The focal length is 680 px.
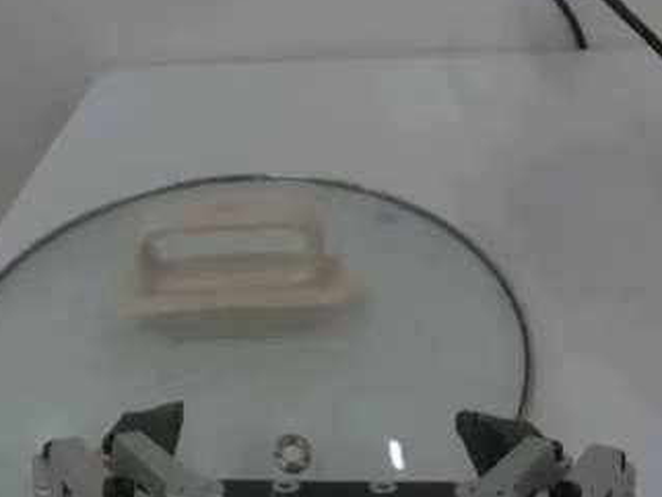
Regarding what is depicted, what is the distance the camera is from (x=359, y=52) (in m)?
0.62

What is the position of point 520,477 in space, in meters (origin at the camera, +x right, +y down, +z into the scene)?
(0.045, 0.055, 0.165)

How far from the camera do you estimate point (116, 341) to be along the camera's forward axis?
31.4cm

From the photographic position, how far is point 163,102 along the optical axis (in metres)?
0.55

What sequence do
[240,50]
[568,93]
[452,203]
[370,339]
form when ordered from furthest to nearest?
[240,50] → [568,93] → [452,203] → [370,339]

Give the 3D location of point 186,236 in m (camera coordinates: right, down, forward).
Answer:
(-0.067, -0.006, 0.310)

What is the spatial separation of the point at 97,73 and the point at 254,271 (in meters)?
0.40

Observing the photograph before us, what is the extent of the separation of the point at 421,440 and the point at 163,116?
1.164 feet

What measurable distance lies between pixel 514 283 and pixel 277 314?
0.12 meters

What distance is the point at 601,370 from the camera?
1.014 ft

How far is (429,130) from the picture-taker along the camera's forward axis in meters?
0.50

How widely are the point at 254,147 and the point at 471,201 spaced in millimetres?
158

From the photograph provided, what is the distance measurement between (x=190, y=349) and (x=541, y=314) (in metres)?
0.17

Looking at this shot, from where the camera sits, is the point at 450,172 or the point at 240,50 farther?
the point at 240,50

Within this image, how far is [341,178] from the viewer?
0.45 metres

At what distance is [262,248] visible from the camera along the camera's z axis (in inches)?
12.33

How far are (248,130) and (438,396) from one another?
28.3 centimetres

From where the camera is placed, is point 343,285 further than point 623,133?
No

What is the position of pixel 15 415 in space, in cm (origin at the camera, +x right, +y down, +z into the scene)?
(-13.4, 7.1, 27.7)

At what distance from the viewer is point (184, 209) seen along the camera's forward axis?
11.49 inches

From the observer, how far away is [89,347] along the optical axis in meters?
0.31

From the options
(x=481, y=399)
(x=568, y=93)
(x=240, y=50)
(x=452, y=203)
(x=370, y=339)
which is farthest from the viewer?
(x=240, y=50)

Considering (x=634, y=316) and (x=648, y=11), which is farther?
(x=648, y=11)
